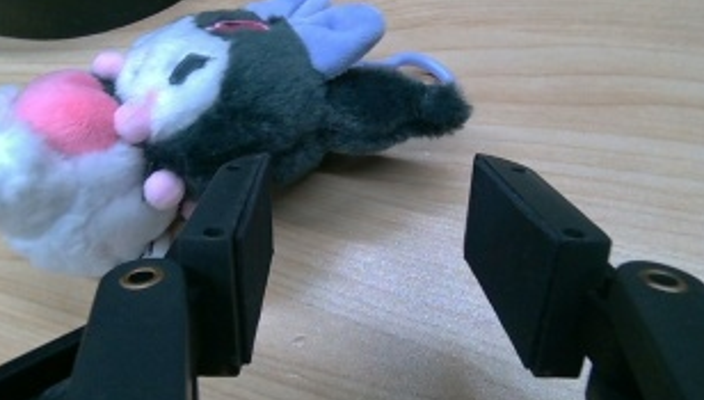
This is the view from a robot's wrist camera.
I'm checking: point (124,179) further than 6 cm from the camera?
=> yes
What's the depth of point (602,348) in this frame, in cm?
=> 7.1 cm
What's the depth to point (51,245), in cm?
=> 11.9 cm
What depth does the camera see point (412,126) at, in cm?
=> 14.1 cm
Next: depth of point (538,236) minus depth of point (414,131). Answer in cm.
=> -6.6 cm
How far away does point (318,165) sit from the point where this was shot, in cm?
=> 16.5 cm
